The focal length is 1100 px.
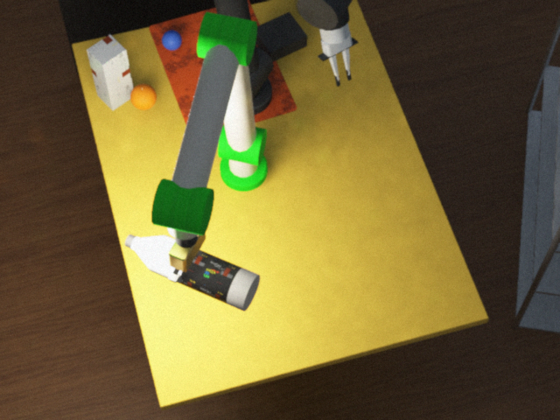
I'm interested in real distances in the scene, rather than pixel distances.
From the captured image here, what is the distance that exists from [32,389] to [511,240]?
157.8cm

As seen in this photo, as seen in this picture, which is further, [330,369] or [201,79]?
[330,369]

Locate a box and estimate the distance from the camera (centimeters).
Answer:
(110, 72), 290.9 centimeters

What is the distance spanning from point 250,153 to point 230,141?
65 millimetres

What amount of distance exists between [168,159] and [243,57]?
737 millimetres

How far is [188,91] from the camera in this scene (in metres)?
3.077

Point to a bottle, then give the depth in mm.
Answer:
(200, 271), 2396 mm

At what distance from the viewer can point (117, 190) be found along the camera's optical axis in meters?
2.920

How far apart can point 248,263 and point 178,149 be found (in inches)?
15.72

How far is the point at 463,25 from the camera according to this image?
398.1cm

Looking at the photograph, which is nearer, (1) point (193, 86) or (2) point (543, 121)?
(1) point (193, 86)

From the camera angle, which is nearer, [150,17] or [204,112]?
[204,112]

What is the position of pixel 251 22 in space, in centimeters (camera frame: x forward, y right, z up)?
(229.9, -6.0, 39.4)

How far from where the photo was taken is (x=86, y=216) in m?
3.582

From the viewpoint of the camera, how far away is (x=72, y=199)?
361.4 cm

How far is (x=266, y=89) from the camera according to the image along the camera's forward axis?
9.972 feet

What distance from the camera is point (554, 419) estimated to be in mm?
3256

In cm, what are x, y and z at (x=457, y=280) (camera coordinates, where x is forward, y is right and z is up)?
(279.7, 45.2, -18.0)

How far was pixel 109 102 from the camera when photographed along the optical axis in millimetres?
3018
